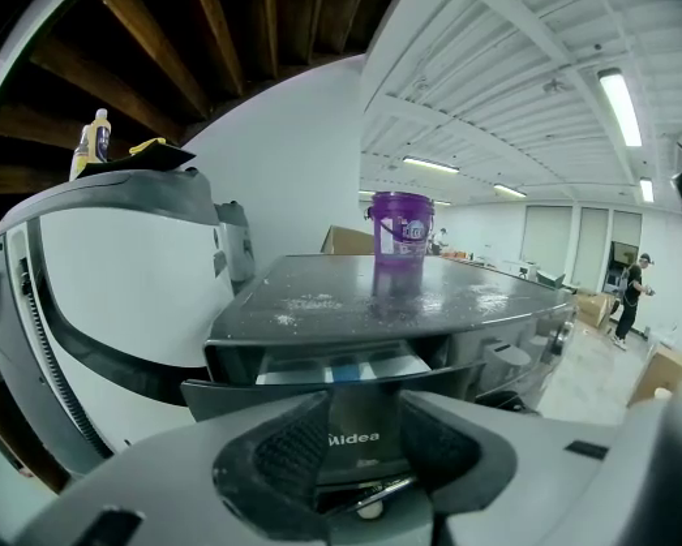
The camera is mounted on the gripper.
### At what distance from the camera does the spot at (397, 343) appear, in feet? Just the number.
0.5

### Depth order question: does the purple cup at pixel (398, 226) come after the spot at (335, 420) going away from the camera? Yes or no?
Yes.

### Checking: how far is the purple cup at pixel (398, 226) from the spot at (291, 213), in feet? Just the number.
3.8

